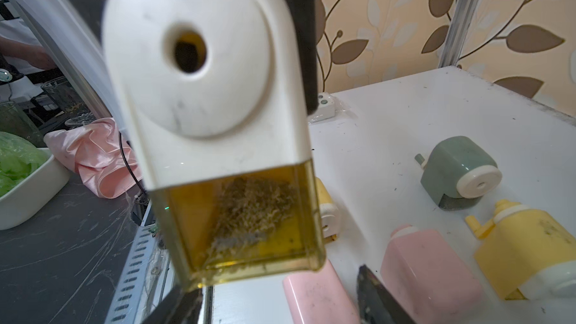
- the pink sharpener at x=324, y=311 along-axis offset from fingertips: 0.047 metres.
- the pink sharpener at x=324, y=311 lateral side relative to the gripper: Right.
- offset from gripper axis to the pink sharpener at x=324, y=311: Right 0.036 metres, then down 0.099 metres.
